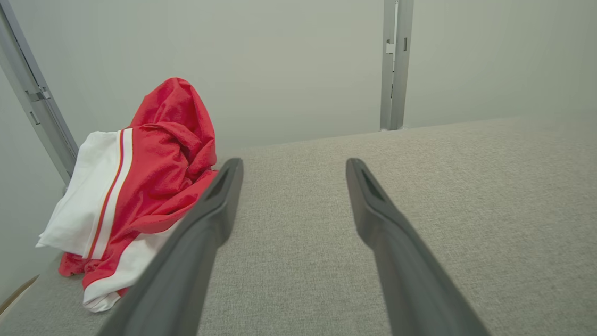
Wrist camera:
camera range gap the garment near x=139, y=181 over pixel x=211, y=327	4.8 centimetres
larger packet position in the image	Can't see any larger packet
